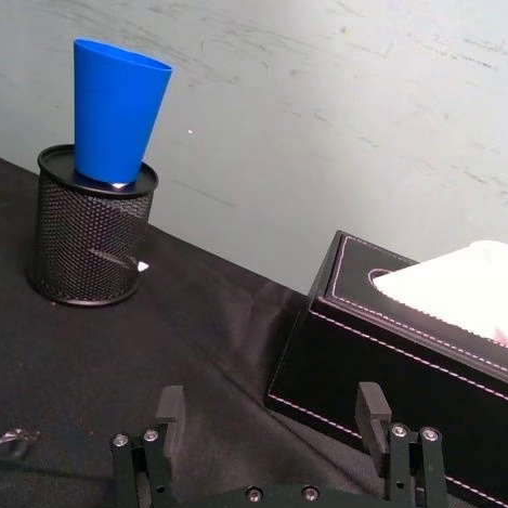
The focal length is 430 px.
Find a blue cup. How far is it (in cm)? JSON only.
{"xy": [121, 83], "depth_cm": 25.9}
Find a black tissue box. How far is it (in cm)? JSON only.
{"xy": [506, 406], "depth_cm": 23.8}
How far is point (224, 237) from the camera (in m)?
0.756
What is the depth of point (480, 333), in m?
0.275
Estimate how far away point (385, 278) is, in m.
0.295
